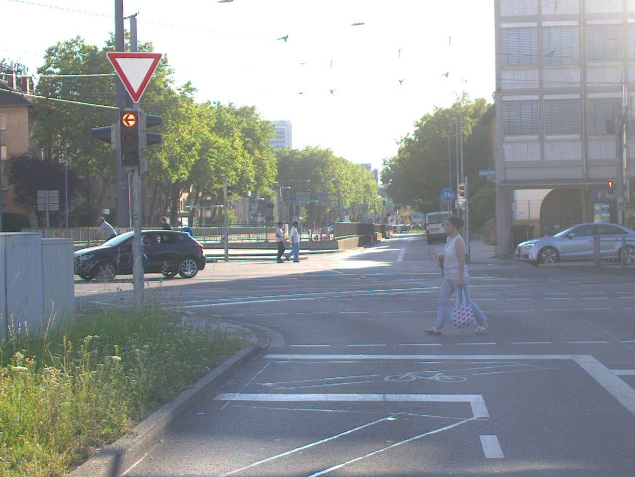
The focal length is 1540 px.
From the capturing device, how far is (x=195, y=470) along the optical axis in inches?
376

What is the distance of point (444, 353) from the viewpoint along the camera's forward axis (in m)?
17.9

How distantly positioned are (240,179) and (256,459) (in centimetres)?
5400

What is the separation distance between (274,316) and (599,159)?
138 ft

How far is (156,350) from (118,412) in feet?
11.7

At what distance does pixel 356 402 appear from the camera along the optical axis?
1314 cm

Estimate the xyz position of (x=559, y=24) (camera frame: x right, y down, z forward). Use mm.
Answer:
(10283, -9035, 65040)

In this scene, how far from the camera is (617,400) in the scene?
13.2 meters

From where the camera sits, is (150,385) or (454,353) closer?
(150,385)

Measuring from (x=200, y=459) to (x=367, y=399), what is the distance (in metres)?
3.57

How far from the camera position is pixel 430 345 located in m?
19.1

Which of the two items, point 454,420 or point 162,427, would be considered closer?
point 162,427

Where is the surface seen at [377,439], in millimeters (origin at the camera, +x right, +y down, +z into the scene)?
(429, 1417, 10882)

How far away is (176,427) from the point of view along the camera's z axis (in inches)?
433

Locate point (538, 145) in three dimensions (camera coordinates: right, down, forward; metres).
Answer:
(9.44, -3.94, 65.37)

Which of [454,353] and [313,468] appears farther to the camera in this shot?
[454,353]

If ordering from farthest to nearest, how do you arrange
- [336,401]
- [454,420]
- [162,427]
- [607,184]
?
[607,184], [336,401], [454,420], [162,427]

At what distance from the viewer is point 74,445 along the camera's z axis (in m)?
9.38

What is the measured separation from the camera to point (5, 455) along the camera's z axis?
29.9ft

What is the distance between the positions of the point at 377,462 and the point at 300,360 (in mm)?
7284

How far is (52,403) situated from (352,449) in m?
2.10

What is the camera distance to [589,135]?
6501 cm

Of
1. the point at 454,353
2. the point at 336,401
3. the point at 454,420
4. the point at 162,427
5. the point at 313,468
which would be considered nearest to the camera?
the point at 313,468
